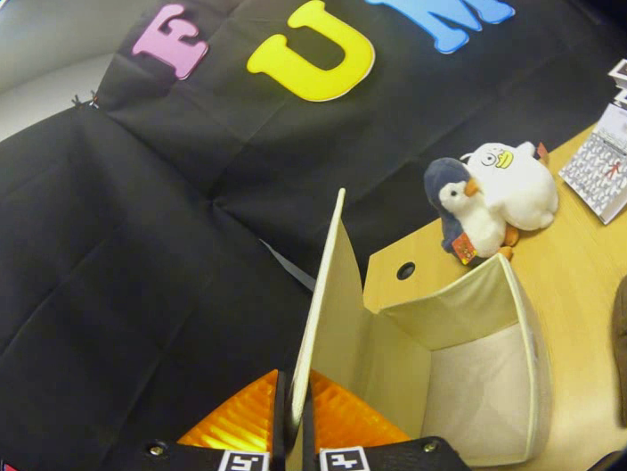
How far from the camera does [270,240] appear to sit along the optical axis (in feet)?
2.90

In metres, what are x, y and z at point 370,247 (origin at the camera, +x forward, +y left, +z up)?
(0.845, -0.169, -0.040)

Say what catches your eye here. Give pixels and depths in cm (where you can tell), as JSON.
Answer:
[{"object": "grey-and-white penguin", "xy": [460, 215], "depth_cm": 43.6}, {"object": "cream fabric storage box", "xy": [529, 344]}, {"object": "white book", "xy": [609, 161]}, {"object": "white duck", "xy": [520, 184], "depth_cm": 38.7}, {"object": "wooden table", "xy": [569, 273]}]

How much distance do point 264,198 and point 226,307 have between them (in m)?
0.36

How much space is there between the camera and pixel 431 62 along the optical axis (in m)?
0.51

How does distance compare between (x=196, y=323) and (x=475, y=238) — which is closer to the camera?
(x=475, y=238)

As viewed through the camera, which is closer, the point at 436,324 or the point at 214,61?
the point at 436,324

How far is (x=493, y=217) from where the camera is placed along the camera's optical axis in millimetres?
413

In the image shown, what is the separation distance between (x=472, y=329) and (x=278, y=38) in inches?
30.88

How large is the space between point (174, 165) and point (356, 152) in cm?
52.8

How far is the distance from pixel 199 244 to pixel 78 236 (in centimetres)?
32.6

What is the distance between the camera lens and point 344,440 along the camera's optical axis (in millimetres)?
75

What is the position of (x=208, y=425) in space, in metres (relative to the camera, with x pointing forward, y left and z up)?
(0.078, 0.038, -0.081)

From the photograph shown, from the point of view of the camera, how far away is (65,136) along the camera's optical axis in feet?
1.76

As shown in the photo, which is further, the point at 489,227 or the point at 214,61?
the point at 214,61

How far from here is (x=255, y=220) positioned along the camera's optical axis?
0.85 metres

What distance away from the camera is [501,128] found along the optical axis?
21.93 inches

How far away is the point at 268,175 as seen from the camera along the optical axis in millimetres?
758
